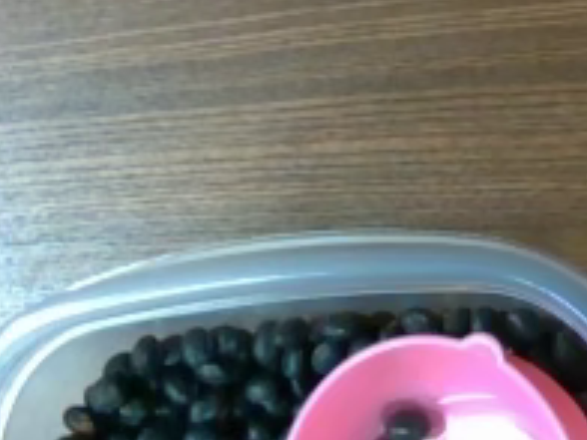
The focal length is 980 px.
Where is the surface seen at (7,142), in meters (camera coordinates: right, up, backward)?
(-0.086, 0.024, -0.321)

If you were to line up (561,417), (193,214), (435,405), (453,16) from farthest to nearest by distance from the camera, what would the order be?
(193,214) → (453,16) → (435,405) → (561,417)

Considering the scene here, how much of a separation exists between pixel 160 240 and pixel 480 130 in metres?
0.101

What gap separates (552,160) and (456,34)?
0.045m

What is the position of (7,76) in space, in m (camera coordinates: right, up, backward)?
(-0.086, 0.045, -0.323)

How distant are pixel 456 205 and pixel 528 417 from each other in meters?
0.081

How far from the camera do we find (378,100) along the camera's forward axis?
277 mm

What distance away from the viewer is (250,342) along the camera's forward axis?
0.250 metres

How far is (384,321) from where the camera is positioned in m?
0.235

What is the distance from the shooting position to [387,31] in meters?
0.277

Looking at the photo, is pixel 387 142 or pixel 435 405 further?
pixel 387 142

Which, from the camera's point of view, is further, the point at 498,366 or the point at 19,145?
the point at 19,145

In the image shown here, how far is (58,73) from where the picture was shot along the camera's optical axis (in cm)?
31.6

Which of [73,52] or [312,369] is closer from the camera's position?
[312,369]

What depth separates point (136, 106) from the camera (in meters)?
0.305

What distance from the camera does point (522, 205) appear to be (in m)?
0.260

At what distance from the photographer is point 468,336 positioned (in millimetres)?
214

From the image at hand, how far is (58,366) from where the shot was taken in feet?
0.782

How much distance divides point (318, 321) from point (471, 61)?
8.5cm

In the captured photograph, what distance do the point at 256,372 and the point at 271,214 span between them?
5.4cm

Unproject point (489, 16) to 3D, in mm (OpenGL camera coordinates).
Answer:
(55, 57, -267)

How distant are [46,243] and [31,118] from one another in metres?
0.039

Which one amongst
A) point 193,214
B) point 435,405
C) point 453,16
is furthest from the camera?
point 193,214
